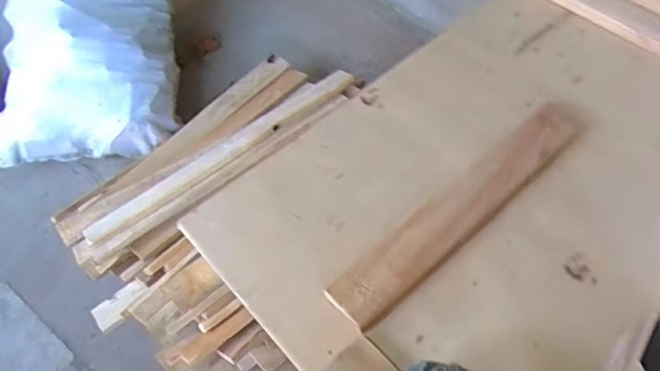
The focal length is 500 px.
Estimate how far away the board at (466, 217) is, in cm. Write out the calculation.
Opposite edges: (343, 311), (568, 115)
Physical span ≈ 30.4 cm
Span in pixels = √((568 − 343)² + (311 − 115)²) = 298 px
Distance = focal length × physical span / span in pixels = 500 × 30.4 / 298 = 51.0 cm
